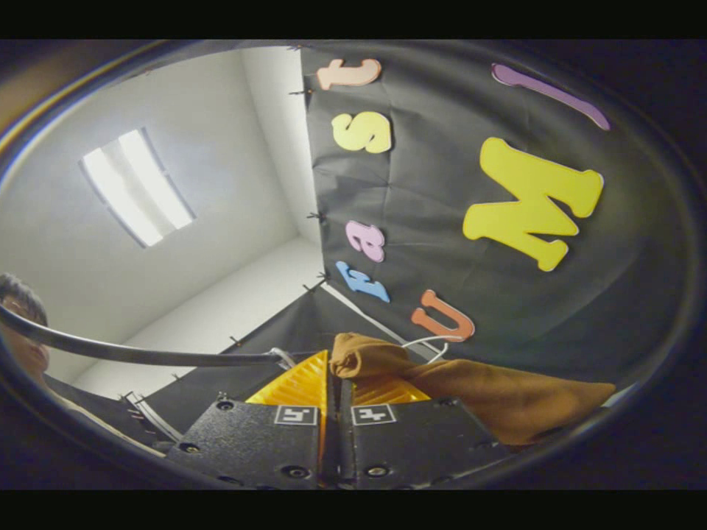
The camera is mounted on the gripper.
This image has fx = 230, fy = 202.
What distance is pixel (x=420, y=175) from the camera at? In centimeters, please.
approx. 52.3 centimeters
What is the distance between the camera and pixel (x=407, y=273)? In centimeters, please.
approx. 79.5 centimeters
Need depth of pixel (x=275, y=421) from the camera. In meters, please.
approx. 0.054 meters
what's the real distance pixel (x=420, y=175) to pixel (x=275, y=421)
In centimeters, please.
approx. 61.0 centimeters
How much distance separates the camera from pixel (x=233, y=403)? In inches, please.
approx. 2.4 inches
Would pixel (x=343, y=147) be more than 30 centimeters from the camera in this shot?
yes
